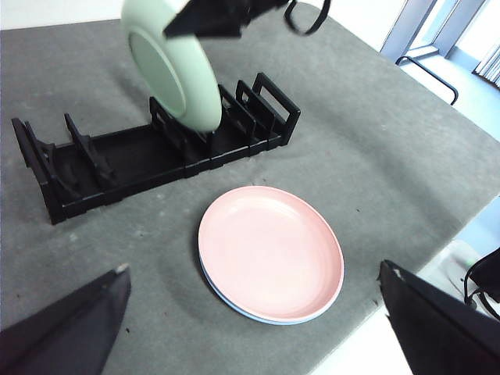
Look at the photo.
In this photo, the way the black plate rack at column 87, row 173 must go, left or right, to reach the pink plate at column 271, row 254 is right.
Looking at the image, the black plate rack at column 87, row 173 is positioned relative to the pink plate at column 271, row 254 in this vertical direction: up.
